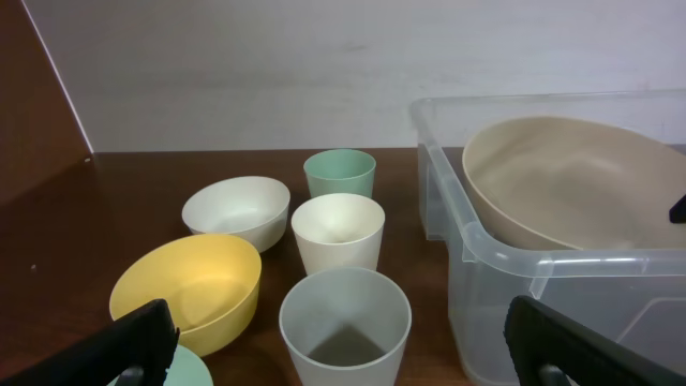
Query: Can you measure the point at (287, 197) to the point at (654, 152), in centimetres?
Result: 37.4
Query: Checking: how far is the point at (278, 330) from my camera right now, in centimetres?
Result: 29.8
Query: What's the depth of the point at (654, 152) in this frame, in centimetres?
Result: 33.3
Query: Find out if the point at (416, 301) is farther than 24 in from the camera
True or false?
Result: false
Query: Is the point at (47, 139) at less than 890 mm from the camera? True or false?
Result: true
